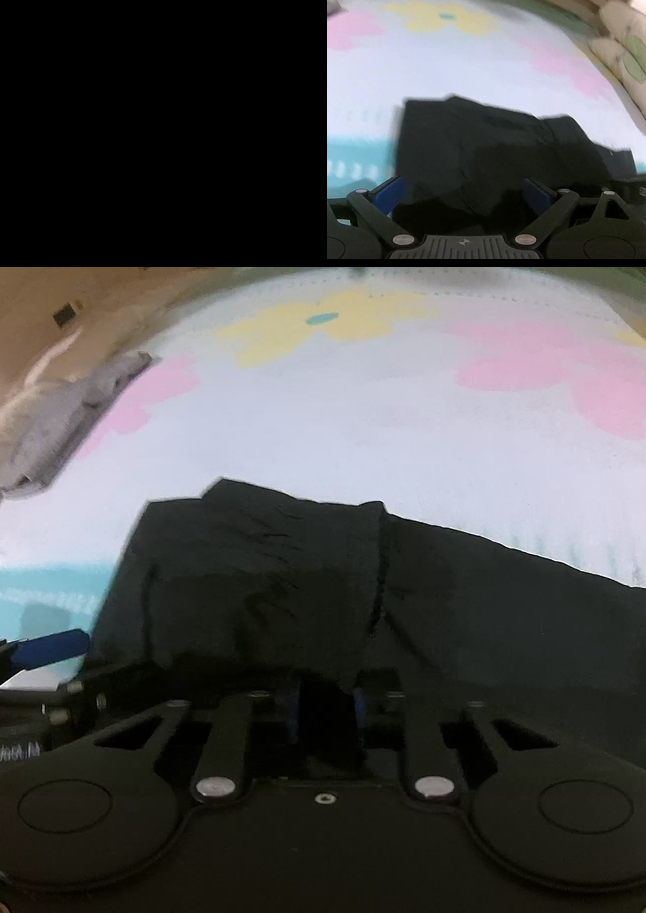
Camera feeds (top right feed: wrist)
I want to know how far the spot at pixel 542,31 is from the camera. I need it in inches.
24.8 inches

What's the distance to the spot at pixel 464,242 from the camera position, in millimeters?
61 millimeters

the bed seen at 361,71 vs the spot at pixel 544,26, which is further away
the spot at pixel 544,26

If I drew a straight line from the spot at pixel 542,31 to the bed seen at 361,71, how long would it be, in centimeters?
58.8 centimeters

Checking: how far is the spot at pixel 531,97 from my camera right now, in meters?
0.348 meters

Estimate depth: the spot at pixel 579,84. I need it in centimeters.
45.9 centimeters

